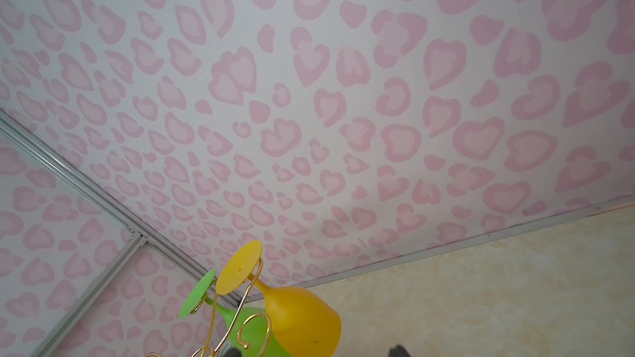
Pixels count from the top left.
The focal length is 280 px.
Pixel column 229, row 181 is 354 mm above the work surface.
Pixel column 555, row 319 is 0 mm above the work surface.
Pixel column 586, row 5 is 285 mm above the work surface.
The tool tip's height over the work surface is 402 mm.
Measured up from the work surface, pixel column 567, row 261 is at 0 mm.
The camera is 474 mm above the work surface.
